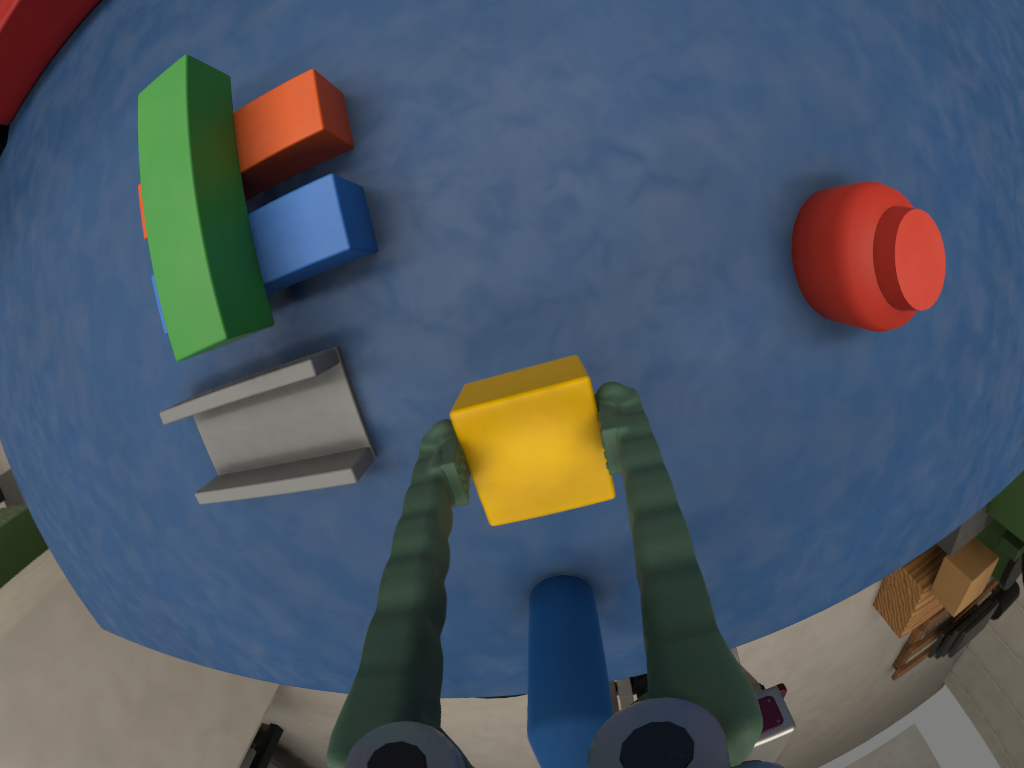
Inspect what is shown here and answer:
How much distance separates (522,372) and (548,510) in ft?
0.202

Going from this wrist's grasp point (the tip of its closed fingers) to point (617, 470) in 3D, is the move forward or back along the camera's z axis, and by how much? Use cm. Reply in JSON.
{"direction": "back", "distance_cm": 3.6}

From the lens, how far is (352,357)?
282mm

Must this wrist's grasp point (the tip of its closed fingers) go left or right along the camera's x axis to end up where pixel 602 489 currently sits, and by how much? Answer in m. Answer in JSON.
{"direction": "right", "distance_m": 0.029}

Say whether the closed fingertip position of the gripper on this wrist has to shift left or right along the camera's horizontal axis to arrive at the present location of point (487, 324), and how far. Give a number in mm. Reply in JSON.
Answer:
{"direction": "left", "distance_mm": 25}

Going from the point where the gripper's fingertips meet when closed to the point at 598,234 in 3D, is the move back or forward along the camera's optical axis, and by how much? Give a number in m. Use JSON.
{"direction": "forward", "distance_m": 0.080}

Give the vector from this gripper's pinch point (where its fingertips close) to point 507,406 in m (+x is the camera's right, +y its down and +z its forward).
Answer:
(-0.010, -0.011, -0.019)

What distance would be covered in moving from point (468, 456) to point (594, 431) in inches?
1.99

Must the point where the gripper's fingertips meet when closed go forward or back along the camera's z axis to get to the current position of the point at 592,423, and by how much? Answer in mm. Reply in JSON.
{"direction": "back", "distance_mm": 18}

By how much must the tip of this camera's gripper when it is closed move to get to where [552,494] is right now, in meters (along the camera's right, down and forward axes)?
(0.008, 0.026, -0.009)

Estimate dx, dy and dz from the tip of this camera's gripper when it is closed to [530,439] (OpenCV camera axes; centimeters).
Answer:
(-0.1, 0.2, -1.5)

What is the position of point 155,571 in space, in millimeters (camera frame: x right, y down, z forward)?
(-515, 271, 382)

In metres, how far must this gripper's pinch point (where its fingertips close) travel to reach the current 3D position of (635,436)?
0.056

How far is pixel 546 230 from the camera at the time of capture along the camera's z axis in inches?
9.97

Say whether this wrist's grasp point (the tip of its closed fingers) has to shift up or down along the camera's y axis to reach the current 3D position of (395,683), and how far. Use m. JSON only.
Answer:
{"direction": "down", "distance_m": 0.032}

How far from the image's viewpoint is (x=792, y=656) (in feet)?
5.590

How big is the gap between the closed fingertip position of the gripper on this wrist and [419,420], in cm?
14.4

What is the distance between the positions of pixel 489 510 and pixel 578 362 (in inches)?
2.89

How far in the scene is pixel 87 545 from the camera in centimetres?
39.8

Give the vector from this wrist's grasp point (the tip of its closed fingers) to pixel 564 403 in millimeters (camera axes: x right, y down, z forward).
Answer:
(11, -12, -20)
